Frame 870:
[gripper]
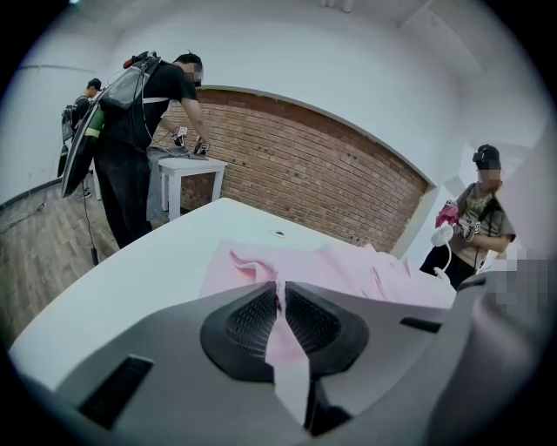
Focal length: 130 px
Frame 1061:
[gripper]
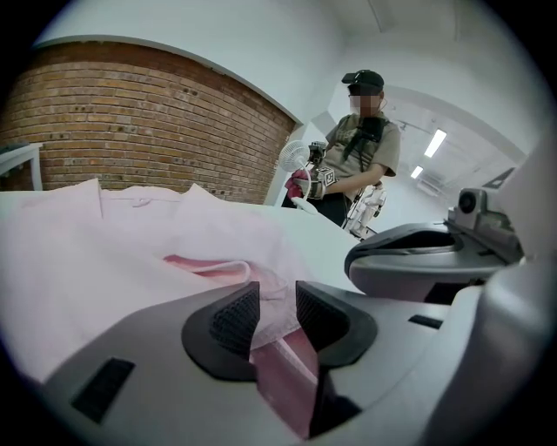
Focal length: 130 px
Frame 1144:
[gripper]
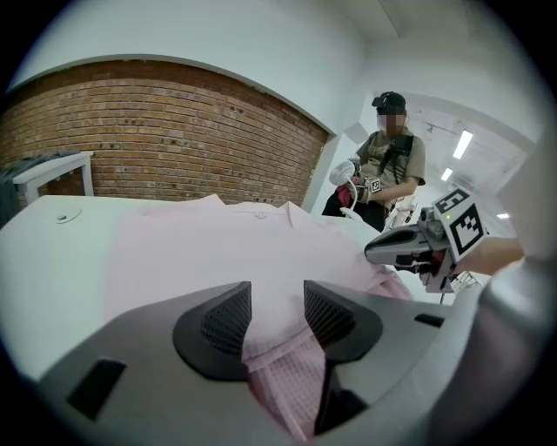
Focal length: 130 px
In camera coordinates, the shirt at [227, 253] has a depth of 15.7 centimeters.
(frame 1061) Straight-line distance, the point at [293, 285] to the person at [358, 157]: 76.6 centimeters.
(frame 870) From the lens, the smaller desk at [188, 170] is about 66.5 centimeters away.
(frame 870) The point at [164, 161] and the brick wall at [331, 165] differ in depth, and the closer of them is the point at [164, 161].
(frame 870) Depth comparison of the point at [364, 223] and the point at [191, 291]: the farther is the point at [364, 223].
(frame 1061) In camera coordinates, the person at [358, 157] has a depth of 63.1 centimeters.
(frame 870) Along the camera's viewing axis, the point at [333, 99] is 80.2 centimeters out.
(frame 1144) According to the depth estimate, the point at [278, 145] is 121.7 centimeters from the camera.
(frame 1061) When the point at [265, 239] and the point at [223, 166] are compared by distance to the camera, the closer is the point at [265, 239].
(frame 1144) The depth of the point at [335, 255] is 22.7 centimeters.
